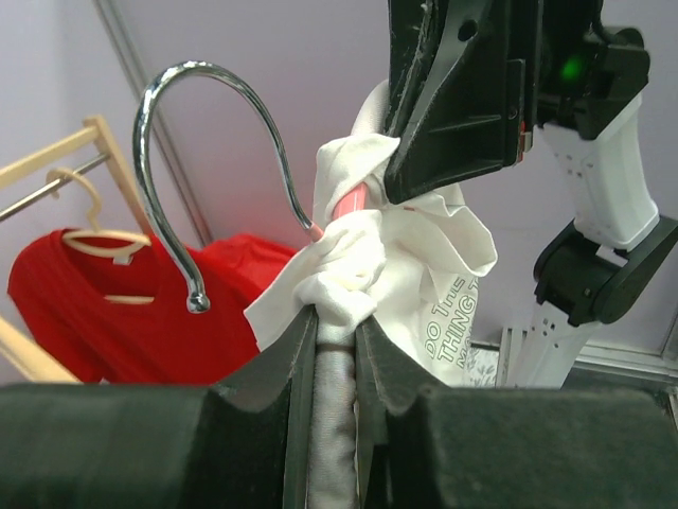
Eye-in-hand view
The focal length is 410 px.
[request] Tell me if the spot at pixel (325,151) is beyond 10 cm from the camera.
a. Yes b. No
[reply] a
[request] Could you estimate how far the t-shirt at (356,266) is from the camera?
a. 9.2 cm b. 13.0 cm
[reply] b
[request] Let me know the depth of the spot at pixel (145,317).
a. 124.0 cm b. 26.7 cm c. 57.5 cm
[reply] c
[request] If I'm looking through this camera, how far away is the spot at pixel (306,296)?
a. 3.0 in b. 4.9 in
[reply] b
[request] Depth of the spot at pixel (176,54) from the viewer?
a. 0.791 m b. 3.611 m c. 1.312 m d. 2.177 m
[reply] a
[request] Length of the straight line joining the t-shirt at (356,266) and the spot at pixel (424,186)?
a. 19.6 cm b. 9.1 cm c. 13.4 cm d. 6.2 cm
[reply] d
